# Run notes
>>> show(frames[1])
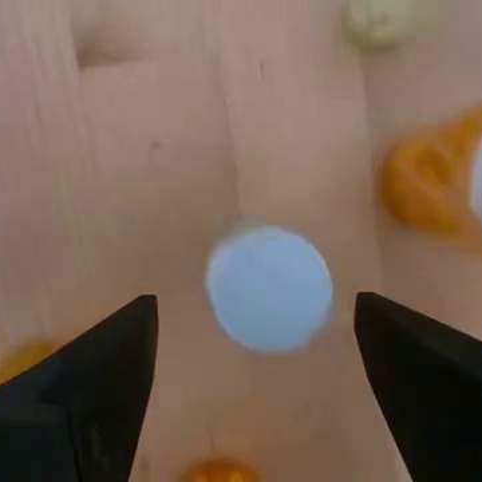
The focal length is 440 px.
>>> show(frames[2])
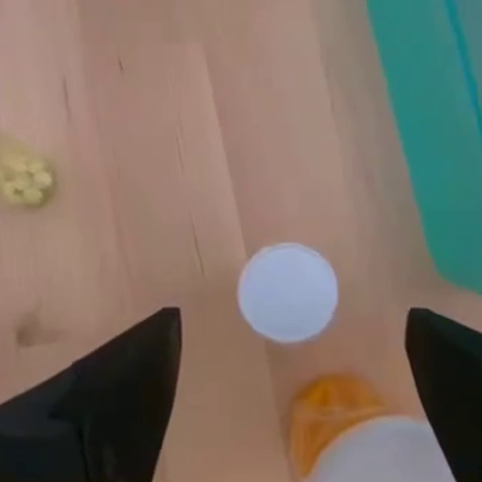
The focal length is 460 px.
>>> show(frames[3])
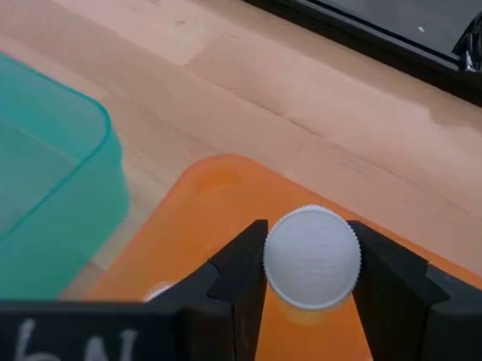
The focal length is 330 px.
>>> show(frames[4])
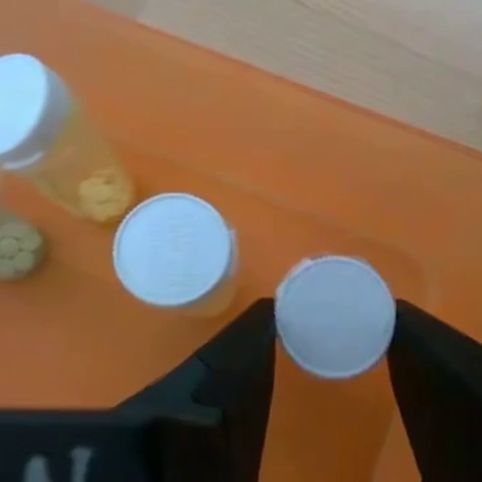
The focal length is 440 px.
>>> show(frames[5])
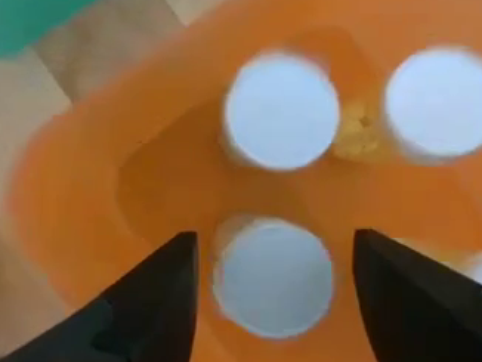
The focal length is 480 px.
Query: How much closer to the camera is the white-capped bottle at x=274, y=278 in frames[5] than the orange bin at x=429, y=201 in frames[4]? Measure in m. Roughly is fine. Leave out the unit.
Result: 0.06
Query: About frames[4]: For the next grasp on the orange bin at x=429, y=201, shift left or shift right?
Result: right
